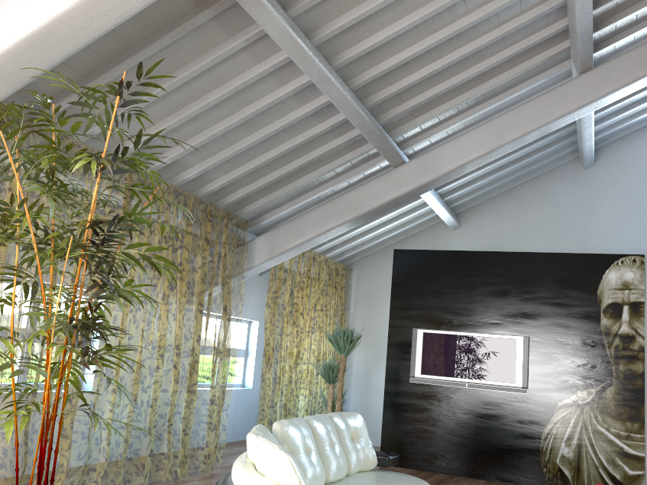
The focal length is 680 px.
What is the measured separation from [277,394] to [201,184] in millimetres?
12207

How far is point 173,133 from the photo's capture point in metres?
5.49

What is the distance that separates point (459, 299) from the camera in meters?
8.15

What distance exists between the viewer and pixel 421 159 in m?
6.95

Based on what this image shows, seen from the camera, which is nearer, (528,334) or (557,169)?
(528,334)

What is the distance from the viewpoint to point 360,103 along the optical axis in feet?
19.2

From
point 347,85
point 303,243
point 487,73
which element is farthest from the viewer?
point 303,243

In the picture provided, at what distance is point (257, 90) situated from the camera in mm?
5352

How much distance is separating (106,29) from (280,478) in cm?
230

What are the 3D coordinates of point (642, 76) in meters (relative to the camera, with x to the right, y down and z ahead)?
(2.95, -1.54, 6.34)

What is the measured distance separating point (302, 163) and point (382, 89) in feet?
3.75

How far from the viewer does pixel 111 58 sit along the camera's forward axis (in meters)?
4.41

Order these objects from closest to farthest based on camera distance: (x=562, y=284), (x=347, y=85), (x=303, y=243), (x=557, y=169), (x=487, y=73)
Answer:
1. (x=347, y=85)
2. (x=487, y=73)
3. (x=303, y=243)
4. (x=562, y=284)
5. (x=557, y=169)

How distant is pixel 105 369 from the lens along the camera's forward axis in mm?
9140

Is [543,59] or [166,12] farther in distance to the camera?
[543,59]

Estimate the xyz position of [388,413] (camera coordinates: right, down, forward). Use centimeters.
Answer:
(78, 206, 820)

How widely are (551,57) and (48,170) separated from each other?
4.89 m

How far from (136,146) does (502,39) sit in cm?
391

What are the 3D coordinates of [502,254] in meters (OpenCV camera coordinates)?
(2.11, 0.14, 8.06)

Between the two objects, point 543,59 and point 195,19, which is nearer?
point 195,19

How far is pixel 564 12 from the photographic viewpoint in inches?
233

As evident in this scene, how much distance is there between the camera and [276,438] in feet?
12.8

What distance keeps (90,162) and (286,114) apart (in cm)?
289
